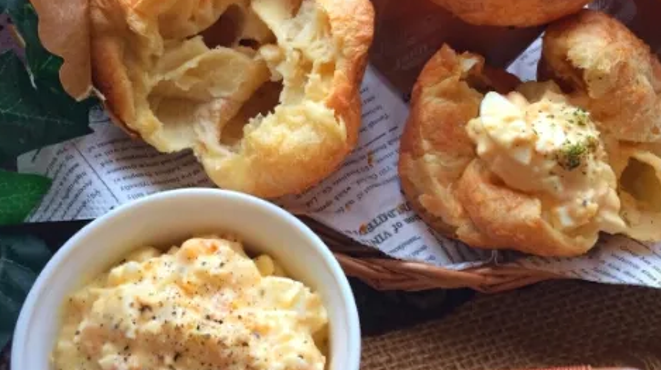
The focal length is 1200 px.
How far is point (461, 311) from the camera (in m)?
0.344
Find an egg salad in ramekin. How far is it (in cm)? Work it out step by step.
Position in the image: (196, 343)
Edges: (61, 324), (323, 366)
Size in the image = sqrt((323 - 61)**2 + (366 - 324)**2) = 265 px
Physical size ~ 6.3 cm
Depth = focal length * physical size / size in the image = 1200 * 6.3 / 265 = 28.5 cm
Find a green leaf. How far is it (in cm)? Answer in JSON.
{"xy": [3, 116], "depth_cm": 30.9}
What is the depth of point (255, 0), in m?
0.339
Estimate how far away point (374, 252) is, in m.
0.337
